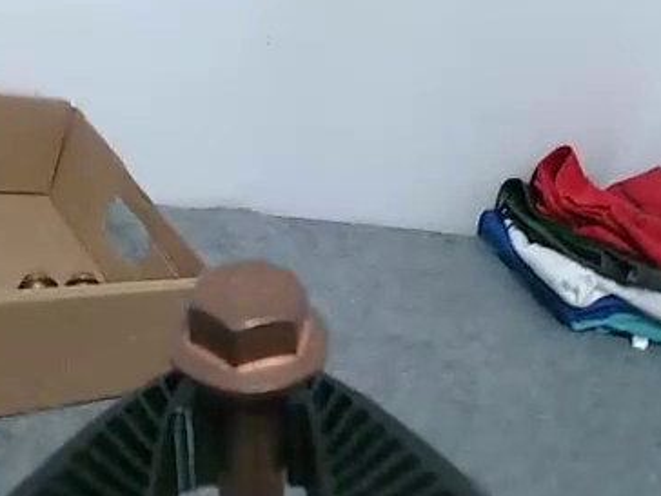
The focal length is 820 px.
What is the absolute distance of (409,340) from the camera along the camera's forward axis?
55.9cm

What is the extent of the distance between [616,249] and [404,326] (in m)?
0.22

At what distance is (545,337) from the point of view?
2.141ft

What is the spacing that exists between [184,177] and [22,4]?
0.17 metres

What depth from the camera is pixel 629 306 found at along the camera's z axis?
26.95 inches

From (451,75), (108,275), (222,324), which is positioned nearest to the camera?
(222,324)

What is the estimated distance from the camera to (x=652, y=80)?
0.77 meters

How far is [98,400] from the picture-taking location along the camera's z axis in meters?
0.39

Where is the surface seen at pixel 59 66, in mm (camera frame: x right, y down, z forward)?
(-167, -112, 497)

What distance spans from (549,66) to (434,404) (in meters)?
0.34

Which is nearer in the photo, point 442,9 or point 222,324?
point 222,324

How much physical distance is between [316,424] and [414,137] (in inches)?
22.66

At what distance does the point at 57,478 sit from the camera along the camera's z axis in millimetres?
98

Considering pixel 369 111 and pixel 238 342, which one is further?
pixel 369 111

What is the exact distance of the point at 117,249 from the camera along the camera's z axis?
18.29 inches

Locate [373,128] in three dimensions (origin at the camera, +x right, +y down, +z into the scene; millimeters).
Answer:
(33, -94, 646)

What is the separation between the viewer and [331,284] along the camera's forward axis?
58.0cm

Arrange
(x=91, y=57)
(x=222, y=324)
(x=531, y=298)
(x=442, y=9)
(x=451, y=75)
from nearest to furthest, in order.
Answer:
(x=222, y=324) → (x=91, y=57) → (x=442, y=9) → (x=451, y=75) → (x=531, y=298)

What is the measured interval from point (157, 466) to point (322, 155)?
0.54m

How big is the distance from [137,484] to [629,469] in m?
0.50

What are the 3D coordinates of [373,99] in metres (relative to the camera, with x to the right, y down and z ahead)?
(0.033, -0.114, 0.629)

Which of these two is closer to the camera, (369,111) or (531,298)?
(369,111)

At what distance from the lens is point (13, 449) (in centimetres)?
34.5
